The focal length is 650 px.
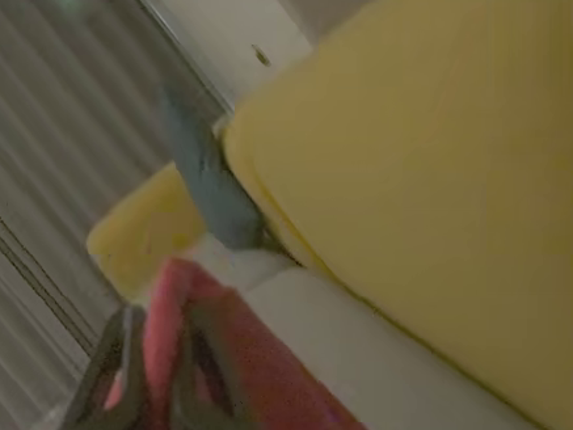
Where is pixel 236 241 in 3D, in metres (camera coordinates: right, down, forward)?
(-0.137, 0.074, 1.776)

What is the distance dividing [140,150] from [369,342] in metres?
2.847

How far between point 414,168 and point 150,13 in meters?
3.251

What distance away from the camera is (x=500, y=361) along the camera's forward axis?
1.924 ft

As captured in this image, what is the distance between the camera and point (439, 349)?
76.9 centimetres

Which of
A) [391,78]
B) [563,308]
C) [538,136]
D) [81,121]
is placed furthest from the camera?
[81,121]

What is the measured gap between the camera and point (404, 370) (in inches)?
28.33

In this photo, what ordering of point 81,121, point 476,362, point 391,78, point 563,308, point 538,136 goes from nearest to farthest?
1. point 538,136
2. point 563,308
3. point 391,78
4. point 476,362
5. point 81,121

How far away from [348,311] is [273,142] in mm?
274

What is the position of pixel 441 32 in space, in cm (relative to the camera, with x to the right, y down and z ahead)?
(8.3, -10.1, 39.6)

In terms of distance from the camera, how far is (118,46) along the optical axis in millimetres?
3429

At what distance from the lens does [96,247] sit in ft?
8.806

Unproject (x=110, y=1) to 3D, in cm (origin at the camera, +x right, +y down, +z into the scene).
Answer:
(-92.4, -112.6, 340.5)

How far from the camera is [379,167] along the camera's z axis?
1.778 ft

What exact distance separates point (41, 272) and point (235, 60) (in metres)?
1.738

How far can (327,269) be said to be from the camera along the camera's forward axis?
1375 millimetres

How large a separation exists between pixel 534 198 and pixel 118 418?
12.28 inches

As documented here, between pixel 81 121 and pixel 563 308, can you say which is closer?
pixel 563 308

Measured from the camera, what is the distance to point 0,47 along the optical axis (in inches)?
130.52

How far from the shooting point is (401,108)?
0.451m

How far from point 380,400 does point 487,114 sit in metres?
0.402

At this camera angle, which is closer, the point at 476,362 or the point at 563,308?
the point at 563,308

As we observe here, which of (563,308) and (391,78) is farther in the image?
(391,78)
